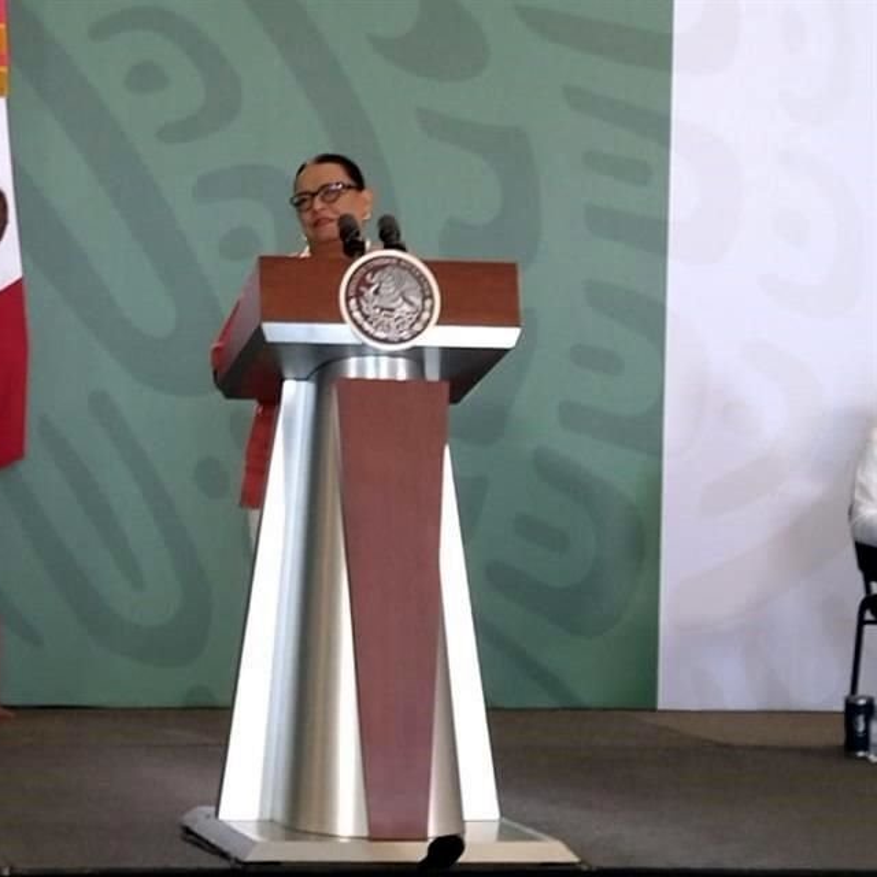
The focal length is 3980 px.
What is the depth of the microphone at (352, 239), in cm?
636.7
